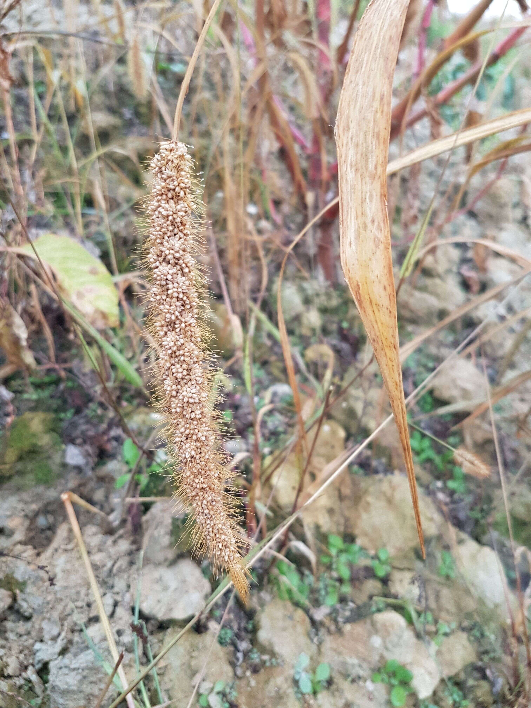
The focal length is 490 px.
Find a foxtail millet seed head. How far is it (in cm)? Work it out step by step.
Pixel: (186, 364)
Edge pixels: (161, 144), (243, 597)
Apparent size = √((243 − 161)² + (597 − 144)²) = 460 px
Physical size ≈ 15.3 cm
Distance = focal length × physical size / apparent size = 490 × 15.3 / 460 = 16.3 cm
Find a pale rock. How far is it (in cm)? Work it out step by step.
Pixel: (377, 650)
Edge pixels: (321, 646), (435, 662)
Apparent size = √((435 − 321)² + (662 − 646)²) = 115 px
Physical size ≈ 5.8 cm
Distance = focal length × physical size / apparent size = 490 × 5.8 / 115 = 24.7 cm
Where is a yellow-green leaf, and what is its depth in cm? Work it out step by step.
Pixel: (78, 277)
Edge pixels: (40, 236), (117, 323)
Apparent size = √((117 − 40)² + (323 − 236)²) = 116 px
Physical size ≈ 5.4 cm
Distance = focal length × physical size / apparent size = 490 × 5.4 / 116 = 22.8 cm
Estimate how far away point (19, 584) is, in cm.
21.9
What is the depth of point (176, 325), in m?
0.157
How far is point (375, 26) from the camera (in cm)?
14.3
